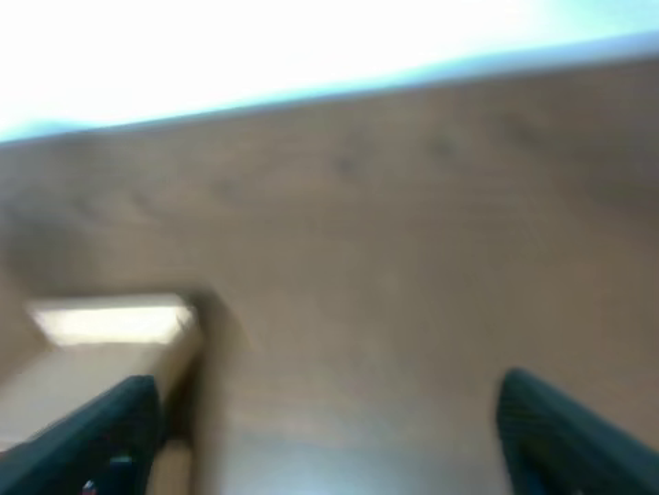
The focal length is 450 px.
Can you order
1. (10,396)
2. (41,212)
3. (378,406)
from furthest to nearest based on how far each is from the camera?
(41,212) → (10,396) → (378,406)

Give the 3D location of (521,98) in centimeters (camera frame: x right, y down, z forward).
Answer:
(18.1, -14.1, 42.1)

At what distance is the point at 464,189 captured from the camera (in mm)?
411

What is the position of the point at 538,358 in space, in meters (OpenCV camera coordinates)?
(0.167, 0.088, 0.355)

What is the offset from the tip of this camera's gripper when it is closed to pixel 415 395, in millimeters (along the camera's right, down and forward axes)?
(73, 89, 277)

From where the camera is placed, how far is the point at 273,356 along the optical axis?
415mm

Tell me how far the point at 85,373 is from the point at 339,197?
0.298 metres

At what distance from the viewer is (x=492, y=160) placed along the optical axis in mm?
412

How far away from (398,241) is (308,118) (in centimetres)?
17.2

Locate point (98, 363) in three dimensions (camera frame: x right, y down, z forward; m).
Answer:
(-0.227, 0.114, 0.434)

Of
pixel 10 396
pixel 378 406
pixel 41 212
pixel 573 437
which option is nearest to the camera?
pixel 573 437

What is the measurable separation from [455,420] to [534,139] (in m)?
0.257

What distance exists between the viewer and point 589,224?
0.373m

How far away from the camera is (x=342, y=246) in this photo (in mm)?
428

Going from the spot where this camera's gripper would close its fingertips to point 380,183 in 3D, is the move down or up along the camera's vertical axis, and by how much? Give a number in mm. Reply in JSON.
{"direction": "up", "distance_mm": 97}

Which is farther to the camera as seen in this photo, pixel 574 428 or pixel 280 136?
pixel 280 136

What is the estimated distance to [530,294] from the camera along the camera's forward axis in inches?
14.56

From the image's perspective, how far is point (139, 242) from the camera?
1.620ft

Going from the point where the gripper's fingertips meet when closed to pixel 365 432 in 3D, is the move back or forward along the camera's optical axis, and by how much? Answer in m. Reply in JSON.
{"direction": "forward", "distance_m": 0.279}

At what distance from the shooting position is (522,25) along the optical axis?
15.11 inches

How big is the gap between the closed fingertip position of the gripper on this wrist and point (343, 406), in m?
0.308

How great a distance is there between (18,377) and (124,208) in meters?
0.204

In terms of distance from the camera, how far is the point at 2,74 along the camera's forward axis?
0.457m

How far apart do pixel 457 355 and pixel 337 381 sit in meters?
0.106

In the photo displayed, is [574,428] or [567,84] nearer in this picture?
[574,428]

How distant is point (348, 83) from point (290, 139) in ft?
0.275
